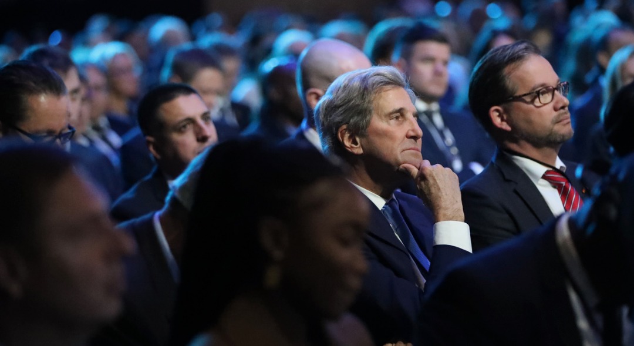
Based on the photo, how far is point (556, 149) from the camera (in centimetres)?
784

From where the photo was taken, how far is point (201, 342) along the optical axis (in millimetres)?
3987

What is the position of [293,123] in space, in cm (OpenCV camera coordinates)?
(-15, -32, 1141)

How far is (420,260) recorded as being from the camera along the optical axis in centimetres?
703

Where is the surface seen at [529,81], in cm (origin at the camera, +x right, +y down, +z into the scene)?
(95, -41, 789)

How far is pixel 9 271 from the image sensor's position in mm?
3602

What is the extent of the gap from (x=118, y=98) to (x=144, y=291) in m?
10.2

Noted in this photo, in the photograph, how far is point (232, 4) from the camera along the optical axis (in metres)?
28.8

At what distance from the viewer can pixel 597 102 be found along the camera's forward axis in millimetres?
12229

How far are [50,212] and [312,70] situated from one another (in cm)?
637

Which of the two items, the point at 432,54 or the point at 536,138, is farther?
the point at 432,54

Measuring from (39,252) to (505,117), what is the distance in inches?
180

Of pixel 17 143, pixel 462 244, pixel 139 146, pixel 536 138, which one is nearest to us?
pixel 17 143

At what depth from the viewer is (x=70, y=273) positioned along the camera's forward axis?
142 inches

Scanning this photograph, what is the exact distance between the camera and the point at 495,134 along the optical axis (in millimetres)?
7996

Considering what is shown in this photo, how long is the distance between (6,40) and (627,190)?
21.0 meters

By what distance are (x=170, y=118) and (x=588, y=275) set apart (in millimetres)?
5436

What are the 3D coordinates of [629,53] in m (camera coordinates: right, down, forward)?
(1.92, -0.74, 10.91)

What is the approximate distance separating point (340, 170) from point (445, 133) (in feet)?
22.4

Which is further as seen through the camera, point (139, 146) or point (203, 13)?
point (203, 13)

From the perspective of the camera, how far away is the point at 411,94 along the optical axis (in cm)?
763

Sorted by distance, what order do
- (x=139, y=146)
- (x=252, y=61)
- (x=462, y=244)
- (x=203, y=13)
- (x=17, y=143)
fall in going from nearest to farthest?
(x=17, y=143) → (x=462, y=244) → (x=139, y=146) → (x=252, y=61) → (x=203, y=13)
